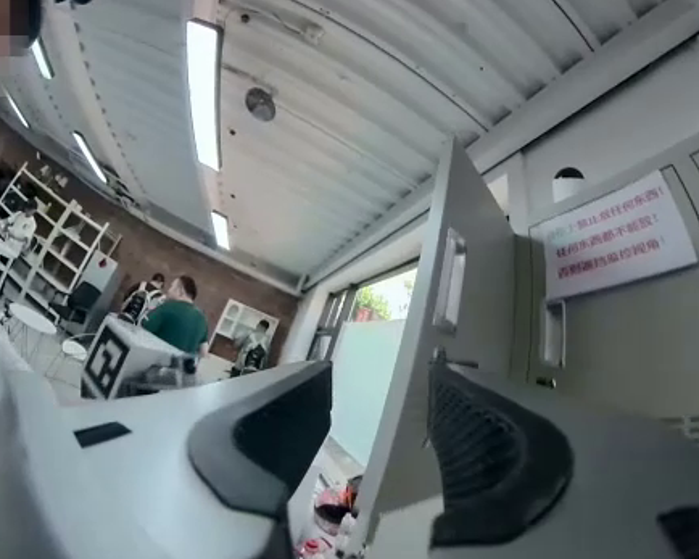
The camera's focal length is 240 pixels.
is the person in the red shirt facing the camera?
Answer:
There's no one in a red shirt that I can see; the person nearest the camera is in a dark green one, facing away.
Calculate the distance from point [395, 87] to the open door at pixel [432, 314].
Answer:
roughly 1.43 meters
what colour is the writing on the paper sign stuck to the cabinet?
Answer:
red
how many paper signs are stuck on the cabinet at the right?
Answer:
just one
